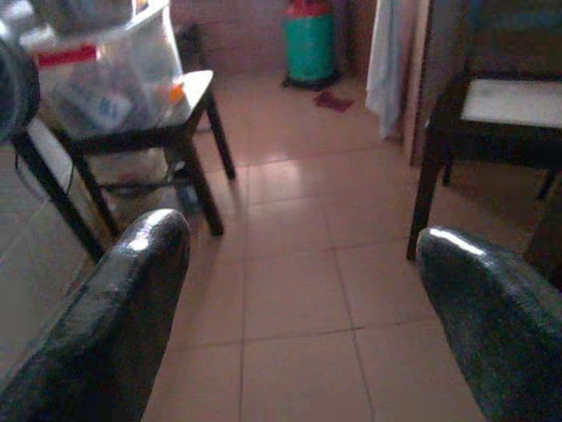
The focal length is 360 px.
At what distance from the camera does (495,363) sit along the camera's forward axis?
69mm

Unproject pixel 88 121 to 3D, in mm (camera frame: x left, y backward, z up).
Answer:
(516, -947, 234)

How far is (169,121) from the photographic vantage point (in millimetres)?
972

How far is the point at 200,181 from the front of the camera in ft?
3.557

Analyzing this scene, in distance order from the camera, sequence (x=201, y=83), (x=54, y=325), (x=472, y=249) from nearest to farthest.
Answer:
1. (x=54, y=325)
2. (x=472, y=249)
3. (x=201, y=83)

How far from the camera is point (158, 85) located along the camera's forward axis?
100.3cm

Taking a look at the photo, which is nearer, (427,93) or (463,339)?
(463,339)

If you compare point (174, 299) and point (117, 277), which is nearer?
point (117, 277)

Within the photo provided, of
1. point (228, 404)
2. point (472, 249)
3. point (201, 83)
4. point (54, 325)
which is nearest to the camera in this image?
point (54, 325)

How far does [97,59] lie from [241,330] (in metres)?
0.756

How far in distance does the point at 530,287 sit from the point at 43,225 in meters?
1.203

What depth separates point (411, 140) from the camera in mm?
1330

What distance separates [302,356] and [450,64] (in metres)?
0.975

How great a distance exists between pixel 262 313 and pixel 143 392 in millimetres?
946

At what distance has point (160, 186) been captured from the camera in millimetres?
1124

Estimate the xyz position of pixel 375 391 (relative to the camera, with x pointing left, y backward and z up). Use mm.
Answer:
(-205, -809, -407)

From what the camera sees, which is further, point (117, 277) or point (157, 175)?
point (157, 175)

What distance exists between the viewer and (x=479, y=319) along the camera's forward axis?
75 millimetres

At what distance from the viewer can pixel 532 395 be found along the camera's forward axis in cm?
6.2

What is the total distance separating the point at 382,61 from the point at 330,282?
2.728ft

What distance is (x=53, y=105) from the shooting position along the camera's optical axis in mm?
916

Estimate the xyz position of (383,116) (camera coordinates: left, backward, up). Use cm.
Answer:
(-41.3, -150.2, 39.2)
